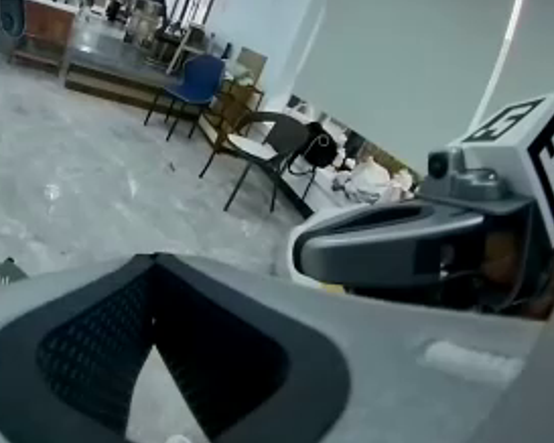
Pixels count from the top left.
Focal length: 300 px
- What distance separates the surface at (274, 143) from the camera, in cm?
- About 223.8 cm.
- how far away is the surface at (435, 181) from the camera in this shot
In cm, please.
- The depth is 22.4 cm.
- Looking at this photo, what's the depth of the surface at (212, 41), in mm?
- Approximately 3604 mm.
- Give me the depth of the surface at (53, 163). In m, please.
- 1.457 m from the camera.
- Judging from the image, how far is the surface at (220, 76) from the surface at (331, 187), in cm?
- Just about 138.6 cm.
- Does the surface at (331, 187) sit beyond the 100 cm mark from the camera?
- Yes
